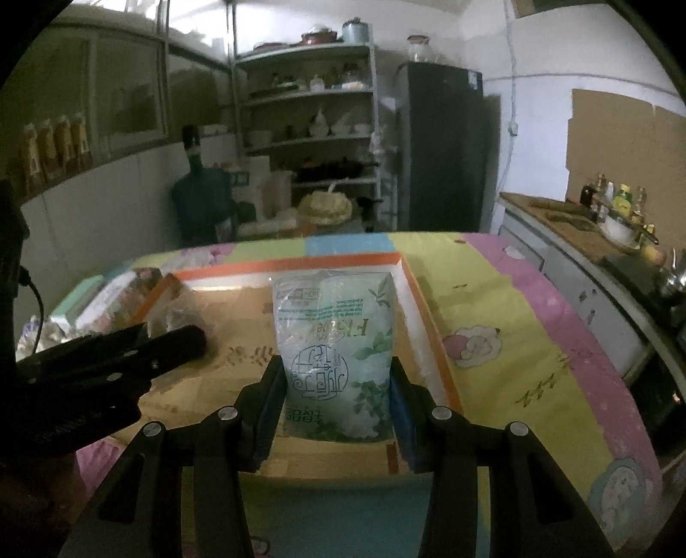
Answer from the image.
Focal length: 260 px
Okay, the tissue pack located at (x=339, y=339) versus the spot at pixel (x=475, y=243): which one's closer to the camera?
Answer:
the tissue pack located at (x=339, y=339)
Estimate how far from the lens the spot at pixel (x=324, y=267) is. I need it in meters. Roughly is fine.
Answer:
0.30 meters
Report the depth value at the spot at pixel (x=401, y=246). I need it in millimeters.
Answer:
384 millimeters
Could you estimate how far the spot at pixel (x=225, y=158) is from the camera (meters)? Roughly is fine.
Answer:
1.45 meters
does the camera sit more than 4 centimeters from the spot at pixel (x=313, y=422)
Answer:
yes
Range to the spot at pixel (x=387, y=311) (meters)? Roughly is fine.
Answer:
0.11 meters
